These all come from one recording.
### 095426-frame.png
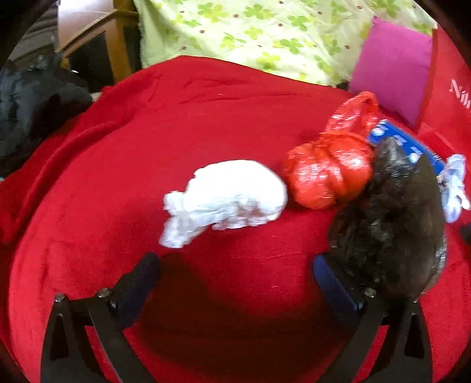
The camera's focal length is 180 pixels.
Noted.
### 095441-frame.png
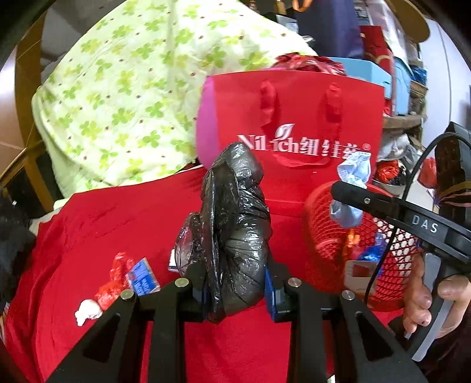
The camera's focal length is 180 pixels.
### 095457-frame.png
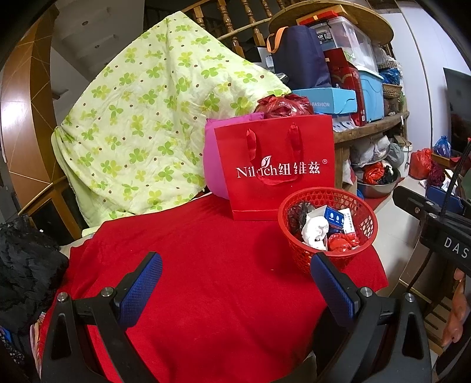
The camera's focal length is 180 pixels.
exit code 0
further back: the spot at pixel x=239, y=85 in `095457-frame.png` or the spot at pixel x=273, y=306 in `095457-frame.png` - The spot at pixel x=239, y=85 in `095457-frame.png`
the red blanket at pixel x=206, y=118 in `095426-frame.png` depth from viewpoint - 9.2 inches
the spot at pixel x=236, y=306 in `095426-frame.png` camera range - 3.5 inches
